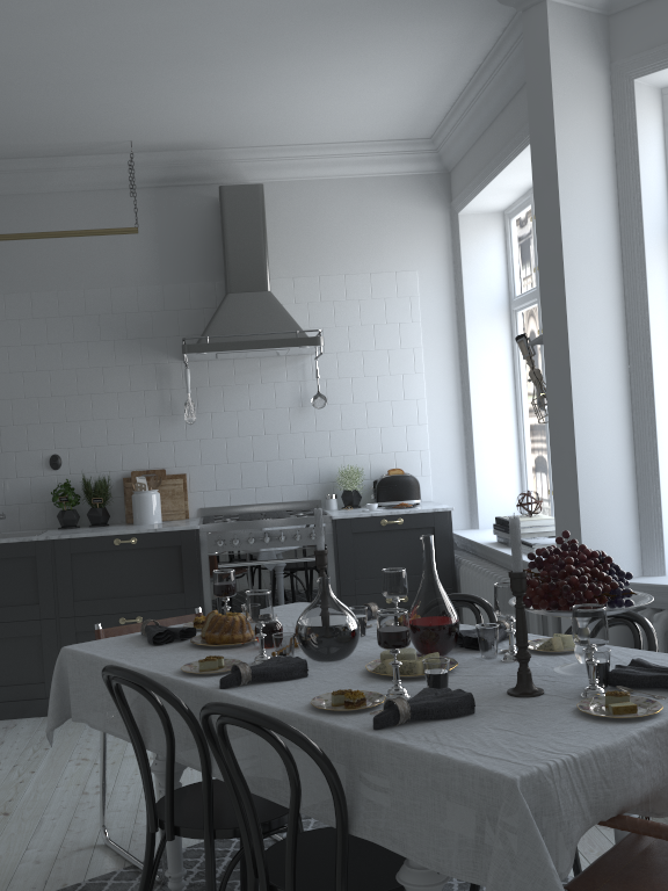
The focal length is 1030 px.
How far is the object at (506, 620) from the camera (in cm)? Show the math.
Opposite edges: (502, 580), (505, 661)
Actual span ≈ 22.8 cm
Span in the image = √((505 − 502)² + (661 − 580)²) = 81 px
Distance from the camera = focal length × actual span / span in the image = 1030 × 22.8 / 81 = 289.9 cm
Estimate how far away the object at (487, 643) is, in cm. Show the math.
Opposite edges: (487, 622), (487, 659)
Actual span ≈ 10.5 cm
Span in the image = 659 − 622 = 37 px
Distance from the camera = focal length × actual span / span in the image = 1030 × 10.5 / 37 = 292.3 cm
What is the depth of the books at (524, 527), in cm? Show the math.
Opposite edges: (492, 527), (554, 527)
Actual span ≈ 34.2 cm
Span in the image = 554 − 492 = 62 px
Distance from the camera = focal length × actual span / span in the image = 1030 × 34.2 / 62 = 568.2 cm
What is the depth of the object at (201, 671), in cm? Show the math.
Opposite edges: (180, 667), (239, 663)
Actual span ≈ 17.3 cm
Span in the image = √((239 − 180)² + (667 − 663)²) = 59 px
Distance from the camera = focal length × actual span / span in the image = 1030 × 17.3 / 59 = 302.0 cm
